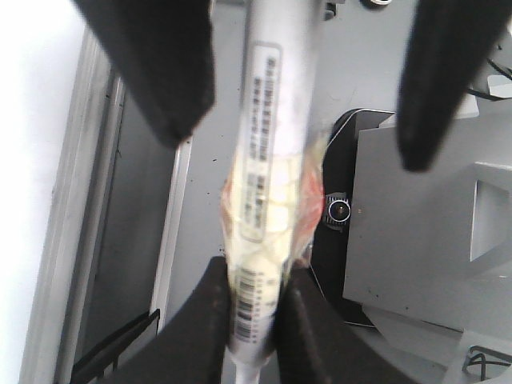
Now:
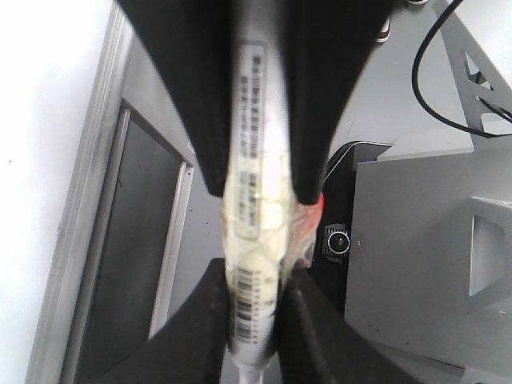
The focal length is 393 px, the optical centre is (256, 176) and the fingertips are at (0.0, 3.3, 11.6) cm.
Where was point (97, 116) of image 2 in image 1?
[87, 76]
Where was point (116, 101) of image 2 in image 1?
[107, 60]
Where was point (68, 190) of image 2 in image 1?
[60, 153]
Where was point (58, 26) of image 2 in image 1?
out of view
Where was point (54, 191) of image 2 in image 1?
[46, 153]
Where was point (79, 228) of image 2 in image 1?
[74, 192]
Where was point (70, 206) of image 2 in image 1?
[63, 170]
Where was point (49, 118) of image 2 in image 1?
[36, 79]
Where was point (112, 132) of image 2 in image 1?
[104, 93]
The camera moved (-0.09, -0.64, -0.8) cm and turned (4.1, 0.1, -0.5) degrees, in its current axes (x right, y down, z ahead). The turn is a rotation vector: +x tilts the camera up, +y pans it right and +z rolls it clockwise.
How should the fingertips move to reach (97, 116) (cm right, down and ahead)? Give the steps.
In image 1: (87, 76)
Lens distortion: small
Without the rotation = (87, 76) rotated by (-4.1, -0.1, 0.5) degrees = (90, 104)
Shift in y = 104 - 116 = -12 px
Pixels from centre = 104 - 176 = -72 px
Depth = (focal length * move down - pixels from centre * move ahead) / shift = (393 * (-0.64) - (-72) * (-0.8)) / (-12) = (-251.52 - 57.6) / (-12) = -309.12 / (-12) = 25.8 cm
Right of the camera = (x - centre x) * depth / focal length = (97 - 256) * 25.8 / 393 = -10.4 cm
Down from the camera = (y - centre y) * depth / focal length = (116 - 176) * 25.8 / 393 = -3.9 cm
From the fingertips = (right, down, depth) - fingertips = (-10.4, -3.9, 25.8) - (0.0, 3.3, 11.6) = (-10.4, -7.2, 14.2) cm
If I closed now, would that point be between the fingertips? no
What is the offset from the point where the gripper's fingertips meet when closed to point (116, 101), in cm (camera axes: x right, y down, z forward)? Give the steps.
In image 1: (107, 60)
Lens distortion: small
Without the rotation = (107, 60) rotated by (-4.1, -0.1, 0.5) degrees = (110, 89)
Shift in y = 89 - 101 = -12 px
Pixels from centre = 89 - 176 = -87 px
Depth = (focal length * move down - pixels from centre * move ahead) / shift = (393 * (-0.64) - (-87) * (-0.8)) / (-12) = (-251.52 - 69.6) / (-12) = -321.12 / (-12) = 26.8 cm
Right of the camera = (x - centre x) * depth / focal length = (116 - 256) * 26.8 / 393 = -9.5 cm
Down from the camera = (y - centre y) * depth / focal length = (101 - 176) * 26.8 / 393 = -5.1 cm
From the fingertips = (right, down, depth) - fingertips = (-9.5, -5.1, 26.8) - (0.0, 3.3, 11.6) = (-9.5, -8.4, 15.2) cm
If I closed now, would that point be between the fingertips? no
